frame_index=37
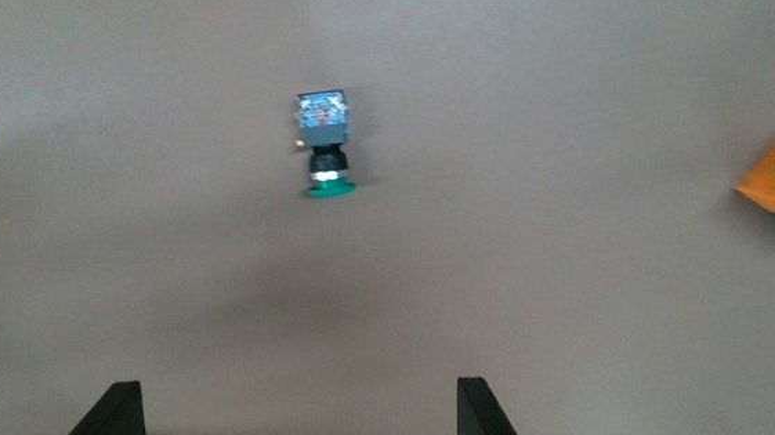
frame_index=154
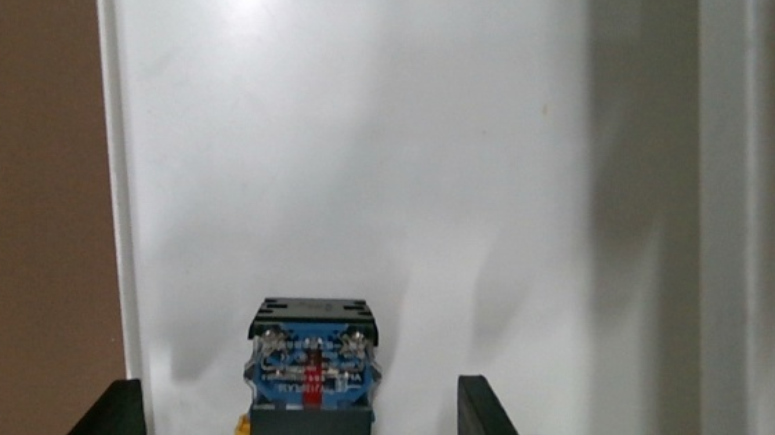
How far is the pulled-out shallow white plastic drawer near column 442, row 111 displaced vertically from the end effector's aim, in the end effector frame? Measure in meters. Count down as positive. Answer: -0.09
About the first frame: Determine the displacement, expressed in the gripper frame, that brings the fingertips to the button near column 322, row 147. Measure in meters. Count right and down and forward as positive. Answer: 0.00, -0.07, 0.24
